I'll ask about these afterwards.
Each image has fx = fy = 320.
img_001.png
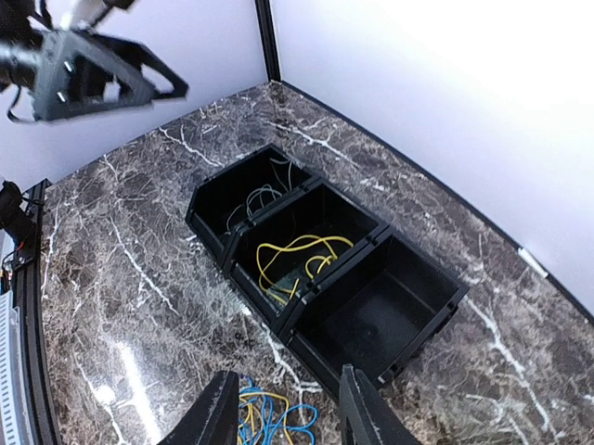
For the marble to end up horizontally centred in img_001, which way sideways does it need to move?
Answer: right
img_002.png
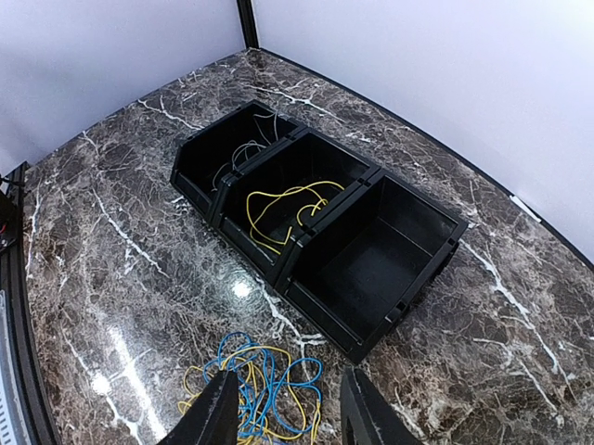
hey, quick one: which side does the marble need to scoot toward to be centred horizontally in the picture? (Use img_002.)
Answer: right
